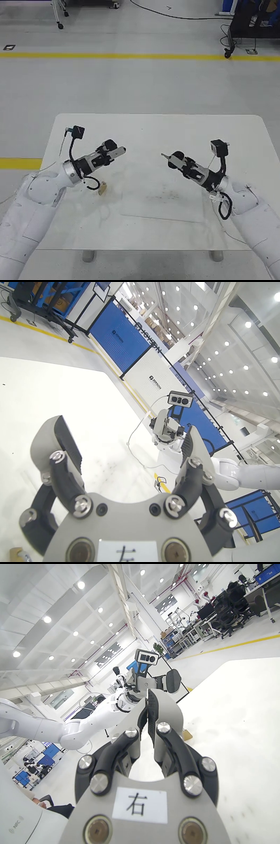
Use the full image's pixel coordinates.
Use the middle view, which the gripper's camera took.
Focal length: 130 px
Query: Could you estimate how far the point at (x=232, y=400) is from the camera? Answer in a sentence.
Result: The camera is separated from the point at (x=232, y=400) by 706.1 centimetres.
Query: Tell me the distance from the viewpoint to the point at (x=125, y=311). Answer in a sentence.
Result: From where the picture was taken, the point at (x=125, y=311) is about 287.8 centimetres away.
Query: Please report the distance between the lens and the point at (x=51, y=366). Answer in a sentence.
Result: The camera sees the point at (x=51, y=366) at a depth of 40.6 centimetres.
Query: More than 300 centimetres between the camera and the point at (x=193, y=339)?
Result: yes
